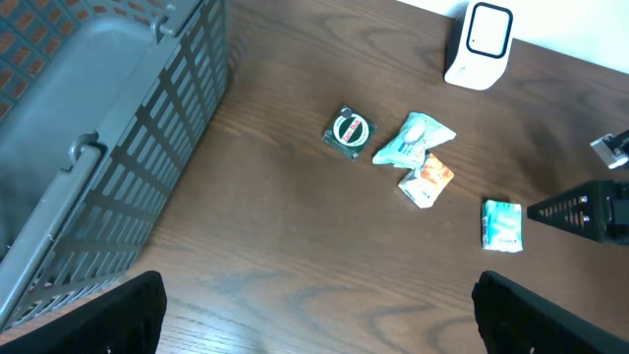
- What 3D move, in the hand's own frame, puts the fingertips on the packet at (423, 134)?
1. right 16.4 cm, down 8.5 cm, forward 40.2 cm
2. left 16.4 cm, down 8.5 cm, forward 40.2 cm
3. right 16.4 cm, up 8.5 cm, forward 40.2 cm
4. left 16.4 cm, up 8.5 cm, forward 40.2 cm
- 1.
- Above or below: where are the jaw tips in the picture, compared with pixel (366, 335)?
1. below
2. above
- 2.
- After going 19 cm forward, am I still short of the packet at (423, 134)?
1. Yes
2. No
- 1.
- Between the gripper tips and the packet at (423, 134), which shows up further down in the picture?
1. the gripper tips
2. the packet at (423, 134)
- 1.
